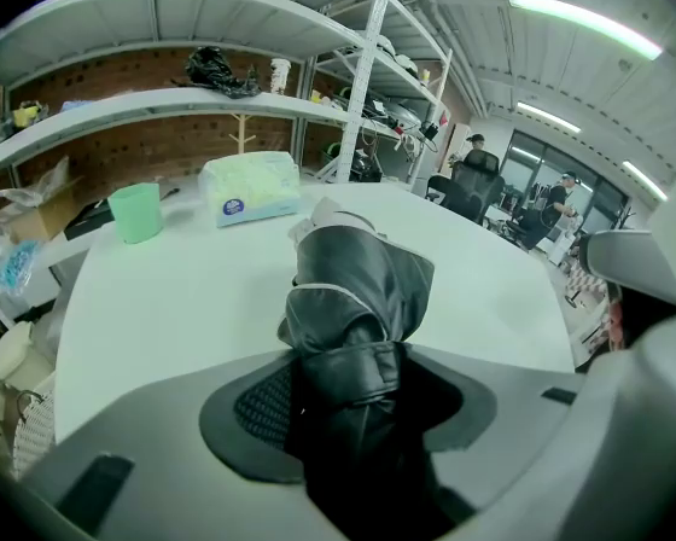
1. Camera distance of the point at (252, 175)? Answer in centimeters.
The depth is 20.9 centimetres.
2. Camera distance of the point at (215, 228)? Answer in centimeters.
The depth is 21.5 centimetres.
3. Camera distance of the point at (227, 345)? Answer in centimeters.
The depth is 11.3 centimetres.
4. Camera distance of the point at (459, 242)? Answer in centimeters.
The depth is 32.6 centimetres.
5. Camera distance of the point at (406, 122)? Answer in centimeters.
The depth is 113.7 centimetres.
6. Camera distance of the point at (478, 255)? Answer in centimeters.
The depth is 29.5 centimetres.
